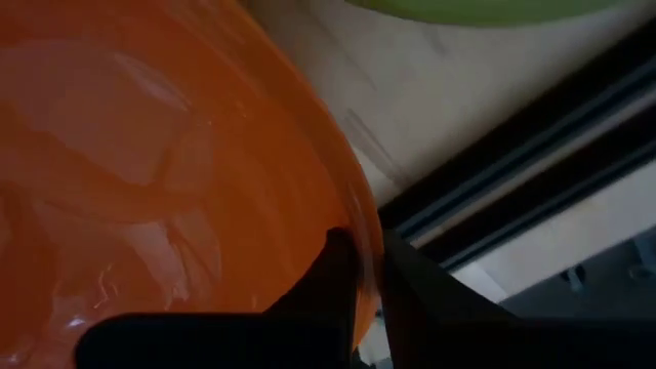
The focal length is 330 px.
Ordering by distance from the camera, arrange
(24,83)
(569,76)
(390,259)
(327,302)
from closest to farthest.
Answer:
1. (327,302)
2. (390,259)
3. (24,83)
4. (569,76)

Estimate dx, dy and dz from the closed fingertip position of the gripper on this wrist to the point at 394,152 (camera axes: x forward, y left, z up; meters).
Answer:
(0.076, -0.025, 0.037)

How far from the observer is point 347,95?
0.530ft

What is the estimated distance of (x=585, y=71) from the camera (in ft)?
0.55

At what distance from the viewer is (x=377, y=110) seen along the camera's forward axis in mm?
168

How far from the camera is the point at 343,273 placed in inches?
2.96

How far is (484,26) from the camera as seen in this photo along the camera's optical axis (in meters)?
0.15

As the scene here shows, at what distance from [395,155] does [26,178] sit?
189mm

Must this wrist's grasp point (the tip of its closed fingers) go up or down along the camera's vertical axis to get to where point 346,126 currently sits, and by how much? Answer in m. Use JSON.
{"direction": "up", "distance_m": 0.049}

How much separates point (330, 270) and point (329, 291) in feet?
0.03

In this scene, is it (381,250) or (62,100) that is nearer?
(381,250)

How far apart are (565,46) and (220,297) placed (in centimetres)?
21.5

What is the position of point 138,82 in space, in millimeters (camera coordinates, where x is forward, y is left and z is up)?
(151, 88, 47)

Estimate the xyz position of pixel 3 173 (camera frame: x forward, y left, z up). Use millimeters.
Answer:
(159, 157, 6)

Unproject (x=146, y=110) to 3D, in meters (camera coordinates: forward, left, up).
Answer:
(0.158, 0.088, 0.036)

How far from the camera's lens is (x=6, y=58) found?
0.14m

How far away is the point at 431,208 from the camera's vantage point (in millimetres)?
194

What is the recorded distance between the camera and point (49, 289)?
0.18 meters

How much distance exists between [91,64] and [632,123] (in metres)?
0.27

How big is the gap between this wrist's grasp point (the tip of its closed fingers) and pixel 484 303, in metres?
0.05

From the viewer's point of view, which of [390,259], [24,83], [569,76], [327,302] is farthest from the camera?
[569,76]

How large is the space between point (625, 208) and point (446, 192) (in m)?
0.14

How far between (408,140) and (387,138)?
1.2cm

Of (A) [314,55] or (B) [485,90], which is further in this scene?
(B) [485,90]

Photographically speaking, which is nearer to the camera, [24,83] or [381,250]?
[381,250]

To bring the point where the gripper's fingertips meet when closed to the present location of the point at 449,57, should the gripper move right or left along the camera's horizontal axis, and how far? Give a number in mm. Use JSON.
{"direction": "right", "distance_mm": 46}

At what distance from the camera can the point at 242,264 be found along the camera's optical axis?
6.70 inches
